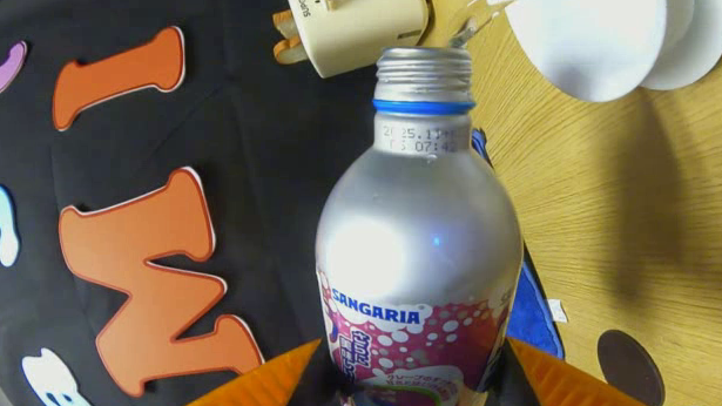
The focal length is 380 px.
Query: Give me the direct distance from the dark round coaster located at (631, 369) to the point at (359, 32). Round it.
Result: 43cm.
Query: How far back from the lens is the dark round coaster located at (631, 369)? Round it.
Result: 19cm.
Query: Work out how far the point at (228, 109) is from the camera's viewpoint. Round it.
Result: 54cm.
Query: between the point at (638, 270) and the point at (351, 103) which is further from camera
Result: The point at (351, 103).
